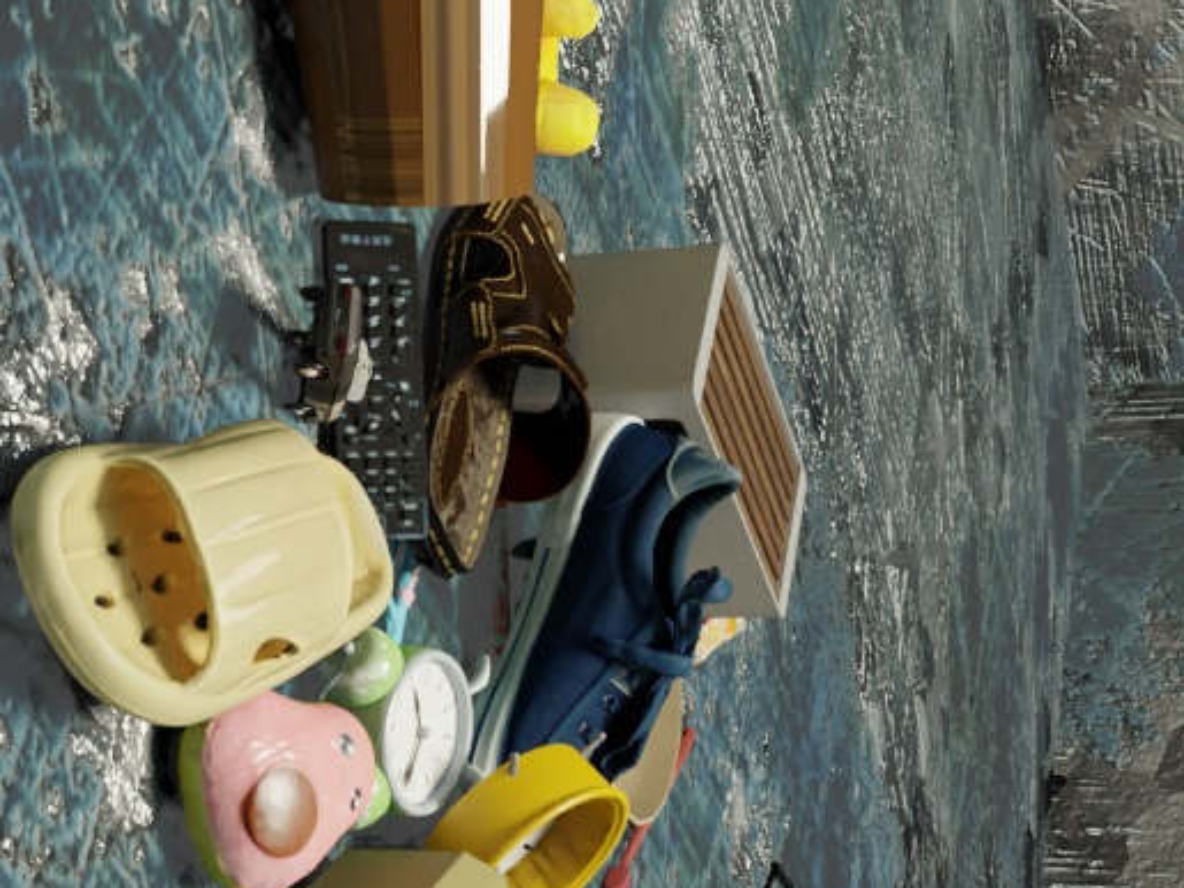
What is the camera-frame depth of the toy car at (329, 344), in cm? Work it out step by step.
Edges: (336, 284), (329, 423)
Actual size across the line of sight ≈ 6.2 cm
Apparent size = sqrt((336 - 329)^2 + (423 - 284)^2) = 139 px
Focal length ≈ 2110 px
Depth = focal length * actual size / apparent size = 2110 * 6.2 / 139 = 94.1 cm
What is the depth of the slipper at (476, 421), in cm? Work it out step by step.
Edges: (471, 205), (468, 571)
Actual size across the line of sight ≈ 19.2 cm
Apparent size = sqrt((471 - 468)^2 + (571 - 205)^2) = 366 px
Depth = focal length * actual size / apparent size = 2110 * 19.2 / 366 = 110.7 cm
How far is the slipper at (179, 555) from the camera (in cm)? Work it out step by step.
Edges: (18, 572), (392, 572)
Actual size across the line of sight ≈ 15.0 cm
Apparent size = 392 - 18 = 374 px
Depth = focal length * actual size / apparent size = 2110 * 15.0 / 374 = 84.6 cm
